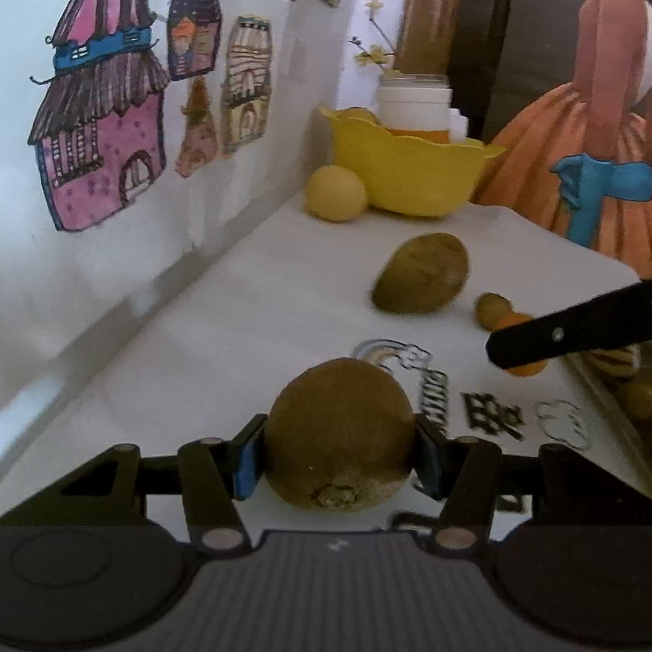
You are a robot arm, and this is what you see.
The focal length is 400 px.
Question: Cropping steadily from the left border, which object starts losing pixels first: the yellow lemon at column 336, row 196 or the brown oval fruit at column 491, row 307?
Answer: the yellow lemon

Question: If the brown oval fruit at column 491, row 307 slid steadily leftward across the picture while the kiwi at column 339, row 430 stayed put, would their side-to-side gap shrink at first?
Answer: yes

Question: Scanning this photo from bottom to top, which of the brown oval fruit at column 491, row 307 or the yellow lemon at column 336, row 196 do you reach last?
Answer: the yellow lemon

